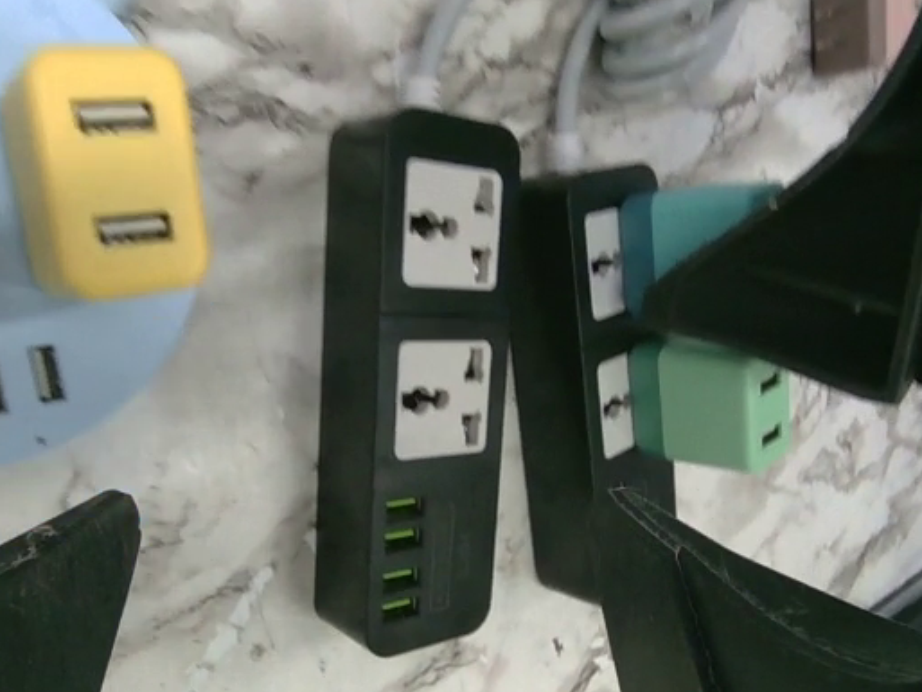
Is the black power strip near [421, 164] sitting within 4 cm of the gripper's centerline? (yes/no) yes
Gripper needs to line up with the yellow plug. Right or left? left
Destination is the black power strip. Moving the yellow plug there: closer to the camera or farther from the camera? farther
